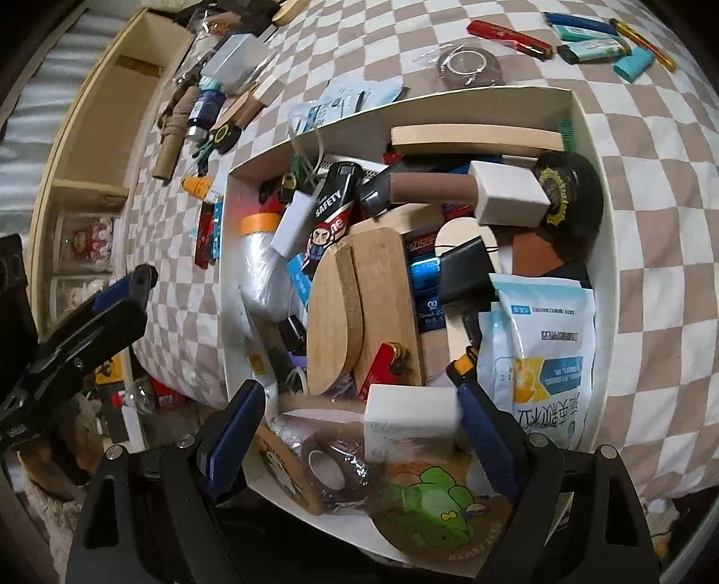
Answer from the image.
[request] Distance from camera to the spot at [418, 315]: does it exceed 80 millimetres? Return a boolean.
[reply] True
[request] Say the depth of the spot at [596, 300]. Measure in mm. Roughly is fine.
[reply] Approximately 107 millimetres.
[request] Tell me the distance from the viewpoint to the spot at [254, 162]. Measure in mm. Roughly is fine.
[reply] I'd say 197 millimetres.
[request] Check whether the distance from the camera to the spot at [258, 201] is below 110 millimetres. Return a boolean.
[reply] False
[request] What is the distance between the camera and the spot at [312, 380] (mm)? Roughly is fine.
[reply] I'd say 171 millimetres.
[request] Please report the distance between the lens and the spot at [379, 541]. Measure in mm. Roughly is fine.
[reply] That's 167 millimetres.
